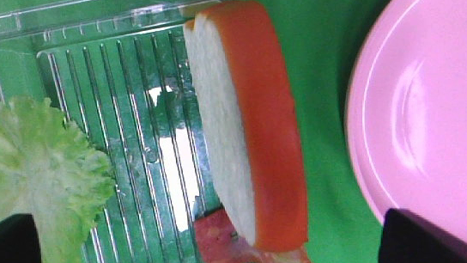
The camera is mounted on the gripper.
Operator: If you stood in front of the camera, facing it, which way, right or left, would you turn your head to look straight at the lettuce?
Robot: Right
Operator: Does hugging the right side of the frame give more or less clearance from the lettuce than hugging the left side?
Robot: More
